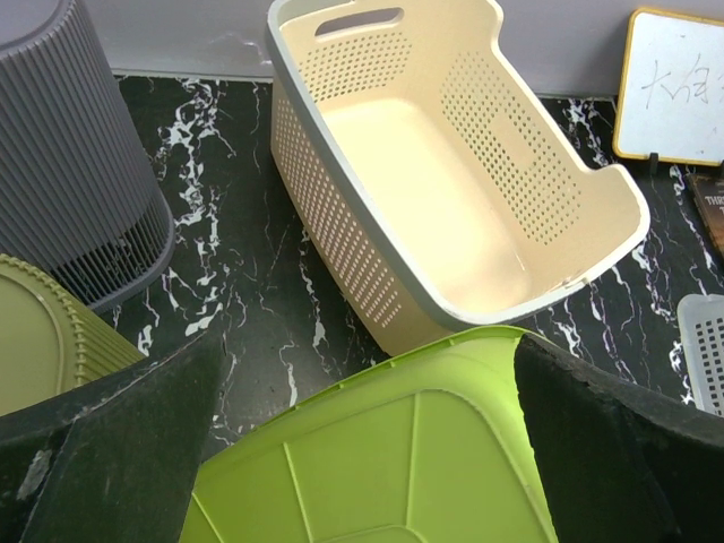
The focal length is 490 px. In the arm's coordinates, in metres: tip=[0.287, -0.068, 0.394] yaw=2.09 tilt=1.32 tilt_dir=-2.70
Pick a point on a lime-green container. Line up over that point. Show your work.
Lime-green container: pixel (7, 344)
Where the gripper would land: (268, 450)
Error right in the image ≈ -0.131 m
Error up in the image ≈ 0.011 m
Image right, in the arm's axes = (cos(yaw), sin(yaw)) = (cos(2.09), sin(2.09)) = (-0.496, 0.868)
Image up, in the arm's axes = (-sin(yaw), cos(yaw)) = (-0.868, -0.496)
Move = error right × image right + error up × image up = -0.131 × (-0.496, 0.868) + 0.011 × (-0.868, -0.496) = (0.055, -0.119) m
New position = tip + move = (0.287, -0.068) + (0.055, -0.119) = (0.342, -0.187) m
Length of the move = √(0.055² + (-0.119)²) = 0.131 m
Already lined up (within 0.02 m)? 0.131 ≥ 0.02, so no
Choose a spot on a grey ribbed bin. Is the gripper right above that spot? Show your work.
Grey ribbed bin: pixel (31, 186)
Where the gripper would land: (268, 450)
Error right in the image ≈ -0.184 m
Error up in the image ≈ 0.140 m
Image right, in the arm's axes = (cos(yaw), sin(yaw)) = (cos(2.09), sin(2.09)) = (-0.496, 0.868)
Image up, in the arm's axes = (-sin(yaw), cos(yaw)) = (-0.868, -0.496)
Move = error right × image right + error up × image up = -0.184 × (-0.496, 0.868) + 0.140 × (-0.868, -0.496) = (-0.030, -0.229) m
New position = tip + move = (0.287, -0.068) + (-0.030, -0.229) = (0.257, -0.297) m
Length of the move = √((-0.030)² + (-0.229)²) = 0.231 m
Lined up (within 0.02 m)? 0.231 ≥ 0.02, so no
